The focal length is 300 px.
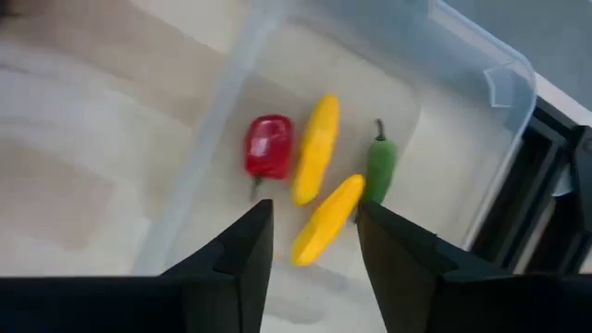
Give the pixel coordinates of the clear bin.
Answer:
(499,83)

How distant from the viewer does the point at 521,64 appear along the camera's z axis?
0.135 meters

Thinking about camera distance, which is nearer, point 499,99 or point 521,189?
point 499,99

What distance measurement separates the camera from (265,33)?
0.171 metres

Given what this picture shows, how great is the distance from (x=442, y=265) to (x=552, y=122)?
20.6 cm

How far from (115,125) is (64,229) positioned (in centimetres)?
6.2

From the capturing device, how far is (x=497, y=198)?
0.214 m

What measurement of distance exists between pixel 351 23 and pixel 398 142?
7.9 centimetres

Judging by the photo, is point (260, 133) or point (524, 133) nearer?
point (260, 133)

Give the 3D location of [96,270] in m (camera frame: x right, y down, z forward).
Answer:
(-0.108, 0.059, 0.163)

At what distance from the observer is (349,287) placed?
19.9 centimetres

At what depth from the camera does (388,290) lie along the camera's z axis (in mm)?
86

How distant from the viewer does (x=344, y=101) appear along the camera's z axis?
18.4 centimetres

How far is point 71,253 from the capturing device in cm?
16.0

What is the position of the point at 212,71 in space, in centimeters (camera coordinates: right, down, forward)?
(-4.5, -5.1, 16.7)

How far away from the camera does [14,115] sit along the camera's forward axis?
0.486 feet

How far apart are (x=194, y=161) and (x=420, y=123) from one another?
0.472 ft
